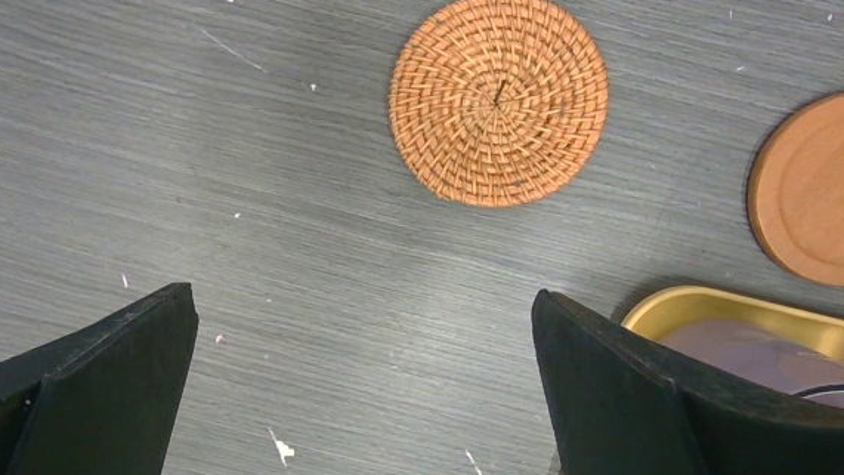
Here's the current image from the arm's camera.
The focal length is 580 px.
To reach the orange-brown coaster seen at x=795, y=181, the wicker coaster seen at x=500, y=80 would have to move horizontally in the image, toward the right.
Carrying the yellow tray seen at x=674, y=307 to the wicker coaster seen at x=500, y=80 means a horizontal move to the left in the frame.
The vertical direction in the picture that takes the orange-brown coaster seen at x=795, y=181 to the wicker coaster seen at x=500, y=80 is up.
